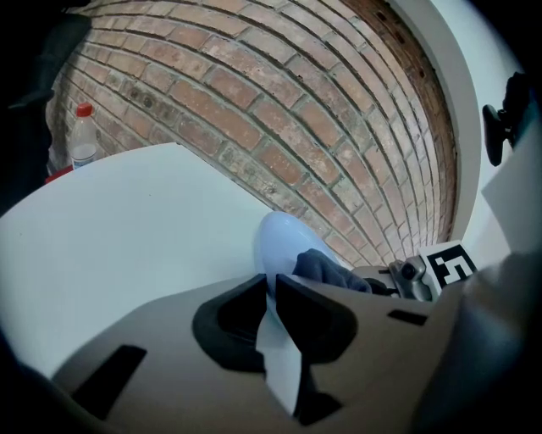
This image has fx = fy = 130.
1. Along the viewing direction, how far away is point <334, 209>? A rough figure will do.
About 33 cm.
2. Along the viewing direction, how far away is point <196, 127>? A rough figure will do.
About 22 cm.
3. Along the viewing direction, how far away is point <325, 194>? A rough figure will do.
About 31 cm.
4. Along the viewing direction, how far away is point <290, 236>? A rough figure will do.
About 24 cm.
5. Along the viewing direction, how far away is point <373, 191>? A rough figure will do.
About 30 cm.
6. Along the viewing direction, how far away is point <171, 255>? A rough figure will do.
About 10 cm.
